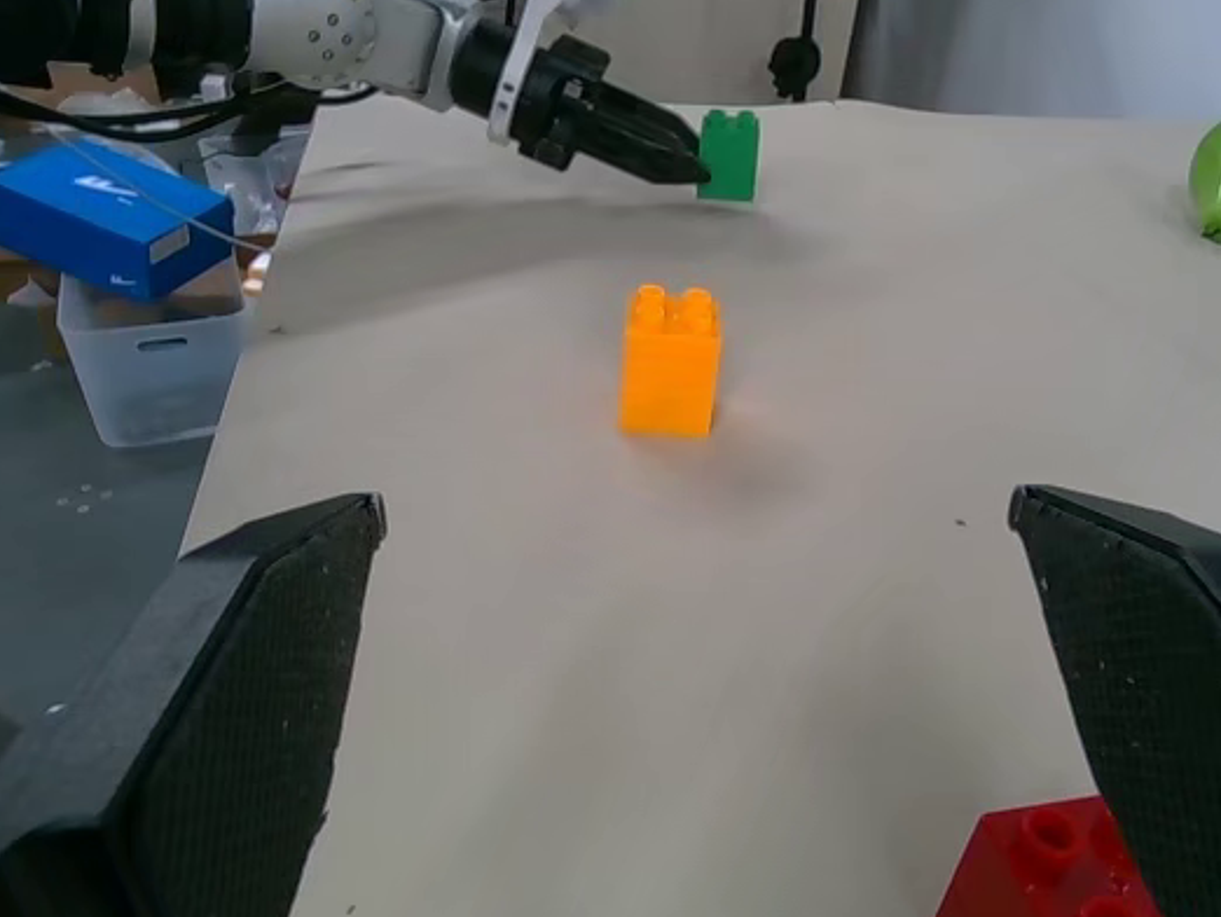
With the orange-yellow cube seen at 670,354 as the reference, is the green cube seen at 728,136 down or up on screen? up
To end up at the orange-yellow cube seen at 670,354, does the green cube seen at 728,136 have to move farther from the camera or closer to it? closer
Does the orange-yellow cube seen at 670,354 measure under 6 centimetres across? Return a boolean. true
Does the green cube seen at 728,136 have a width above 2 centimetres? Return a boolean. true
